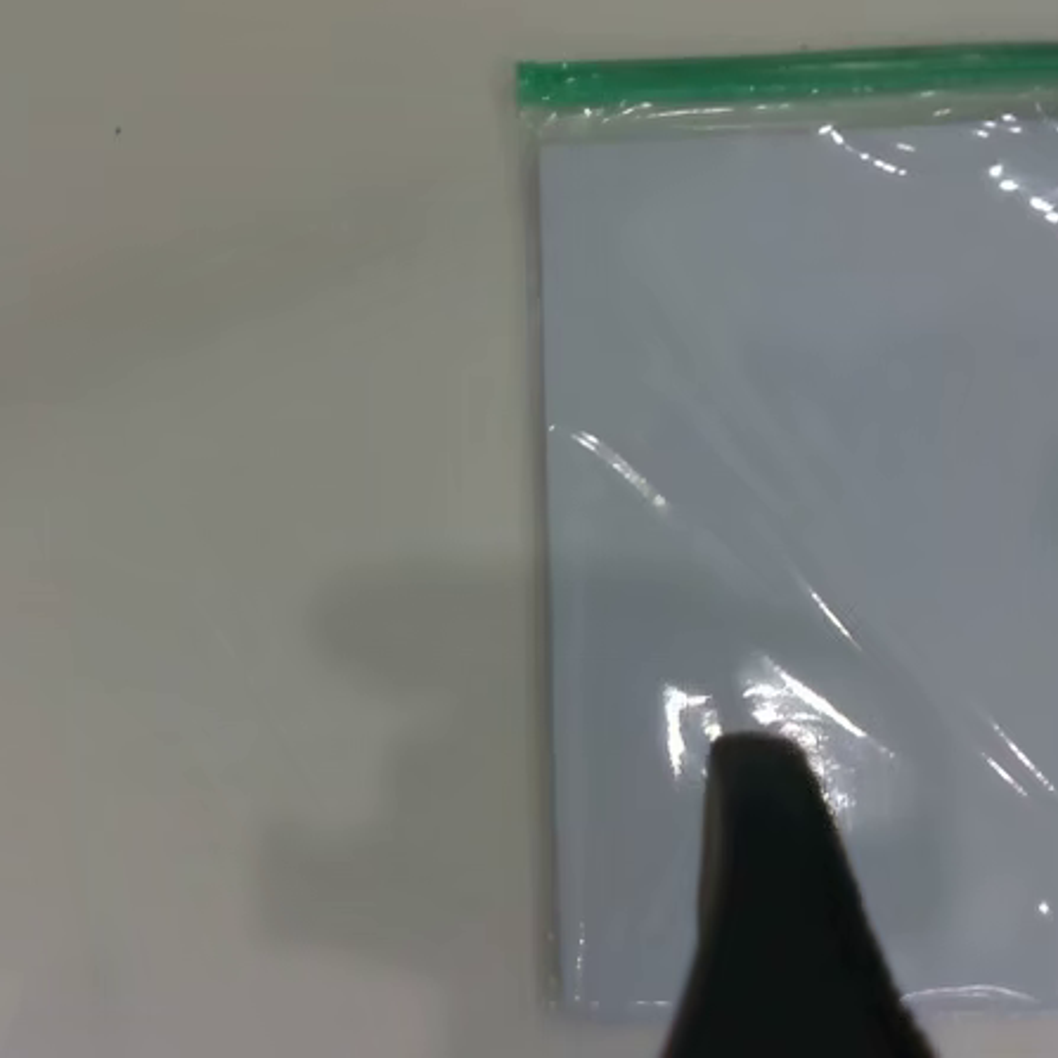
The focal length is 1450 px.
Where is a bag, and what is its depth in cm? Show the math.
Position in the image: (910, 517)
Edge pixels: (877, 51), (905, 986)
Size in pixels = √((905 - 877)² + (986 - 51)²) = 935 px
True size ≈ 23.4 cm
Depth = focal length × true size / size in pixels = 1450 × 23.4 / 935 = 36.3 cm
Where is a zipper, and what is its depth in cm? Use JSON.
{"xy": [862, 81], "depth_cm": 37.6}
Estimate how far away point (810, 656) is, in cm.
35.9
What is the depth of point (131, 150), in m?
0.389
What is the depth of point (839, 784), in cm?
35.4
